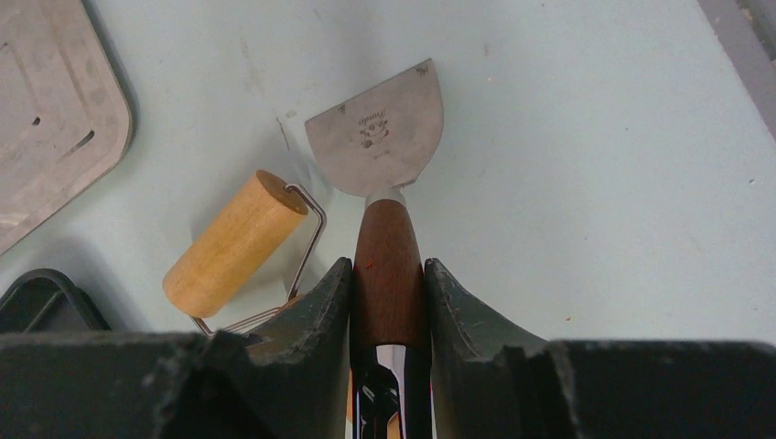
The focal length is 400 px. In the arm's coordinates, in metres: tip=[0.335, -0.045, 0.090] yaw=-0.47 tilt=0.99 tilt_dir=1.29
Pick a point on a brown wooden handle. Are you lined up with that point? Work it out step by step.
Brown wooden handle: at (389, 315)
Where the gripper would land if it went straight down: (389, 267)
Gap right in the picture ≈ 0.011 m
Gap up in the picture ≈ -0.011 m
Picture right, in the arm's axes = (cos(yaw), sin(yaw)) = (cos(-0.47), sin(-0.47)) = (0.892, -0.453)
Picture up, in the arm's axes = (-sin(yaw), cos(yaw)) = (0.453, 0.892)
Move = gap right × picture right + gap up × picture up = 0.011 × (0.892, -0.453) + (-0.011) × (0.453, 0.892) = (0.005, -0.015) m
Goal = tip + move = (0.335, -0.045) + (0.005, -0.015) = (0.340, -0.060) m
Length of the move = √(0.005² + (-0.015)²) = 0.016 m
Lined up (within 0.02 m)? 0.016 < 0.02, so yes
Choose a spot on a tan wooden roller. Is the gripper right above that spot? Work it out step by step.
Tan wooden roller: at (260, 217)
Where the gripper would land if it went straight down: (389, 267)
Gap right in the picture ≈ -0.091 m
Gap up in the picture ≈ 0.027 m
Picture right, in the arm's axes = (cos(yaw), sin(yaw)) = (cos(-0.47), sin(-0.47)) = (0.892, -0.453)
Picture up, in the arm's axes = (-sin(yaw), cos(yaw)) = (0.453, 0.892)
Move = gap right × picture right + gap up × picture up = -0.091 × (0.892, -0.453) + 0.027 × (0.453, 0.892) = (-0.069, 0.065) m
Goal = tip + move = (0.335, -0.045) + (-0.069, 0.065) = (0.266, 0.020) m
Length of the move = √((-0.069)² + 0.065²) = 0.095 m
Lined up (within 0.02 m)? 0.095 ≥ 0.02, so no
